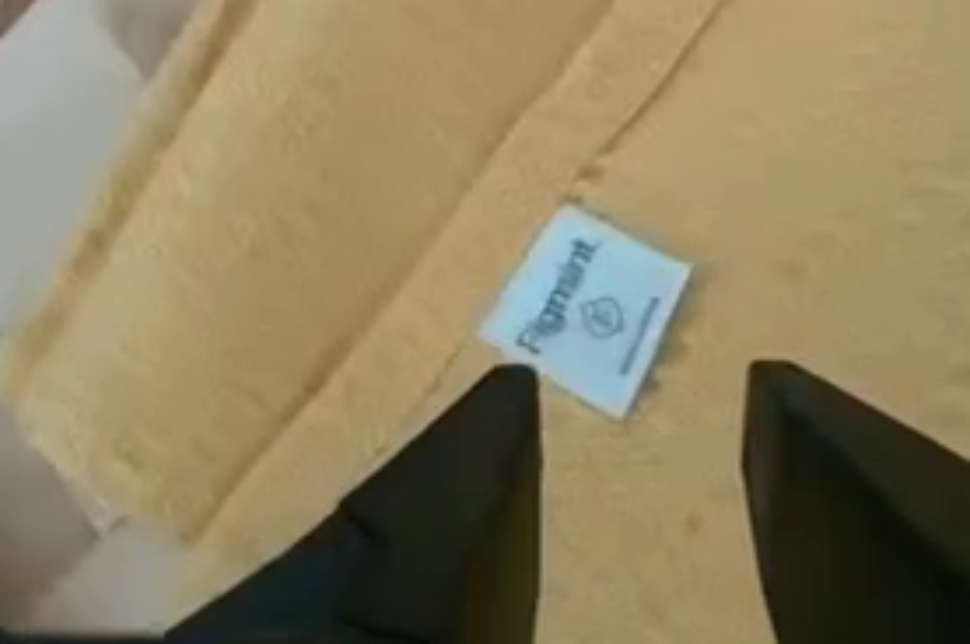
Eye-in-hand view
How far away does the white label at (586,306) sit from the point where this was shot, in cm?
Roughly 19.8 cm.
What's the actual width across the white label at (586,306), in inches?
Best guess: 1.1 in.
